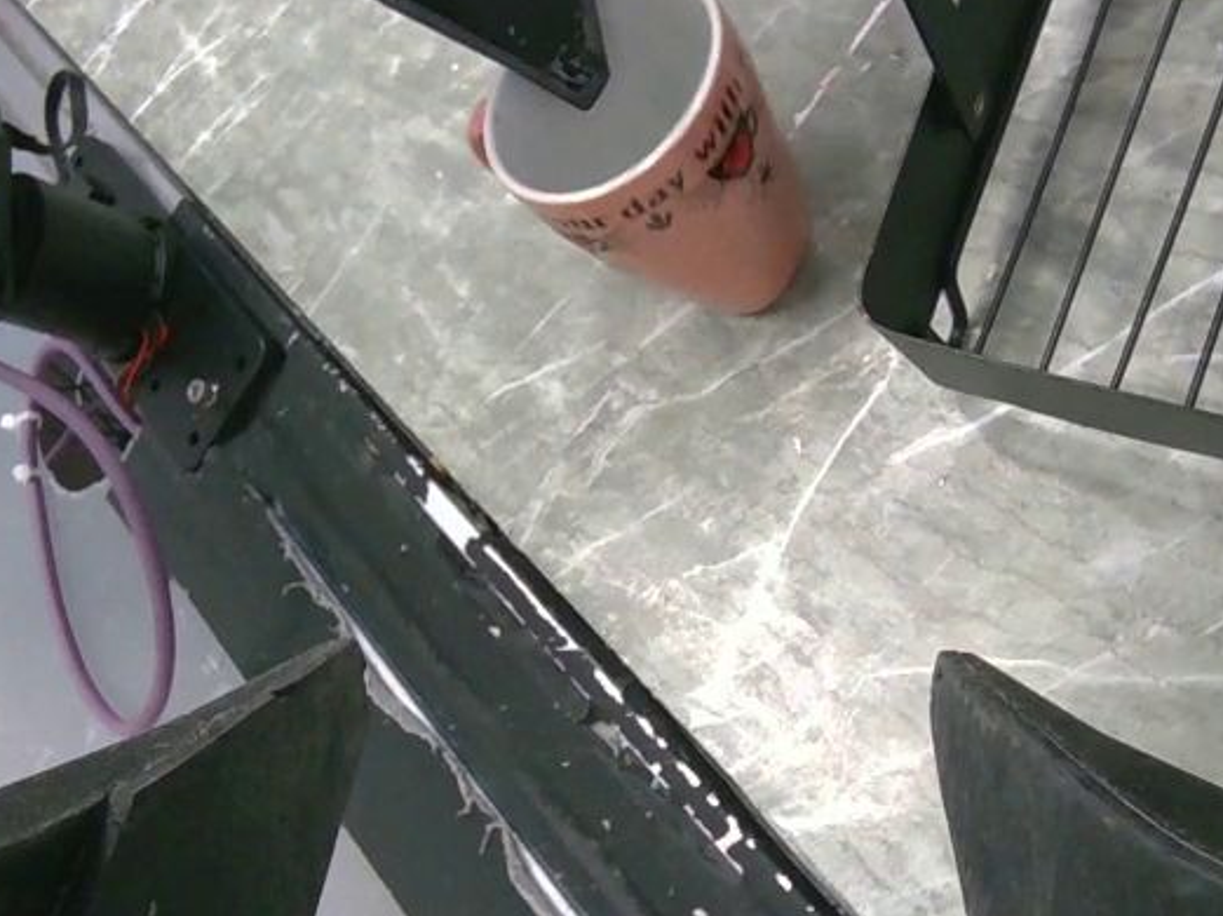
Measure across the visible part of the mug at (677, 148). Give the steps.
Actual size ≈ 6.0 cm
Edge pixels: (581, 245), (755, 70)
Size in the image = √((755 - 581)² + (245 - 70)²) = 247 px
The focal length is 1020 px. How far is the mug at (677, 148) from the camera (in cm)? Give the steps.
Distance = focal length · actual size / size in the image = 1020 · 6.0 / 247 = 24.8 cm
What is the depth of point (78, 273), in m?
0.421
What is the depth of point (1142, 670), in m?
0.259
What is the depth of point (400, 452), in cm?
38.9
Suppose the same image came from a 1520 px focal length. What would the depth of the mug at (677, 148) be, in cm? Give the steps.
Distance = focal length · actual size / size in the image = 1520 · 6.0 / 247 = 36.9 cm
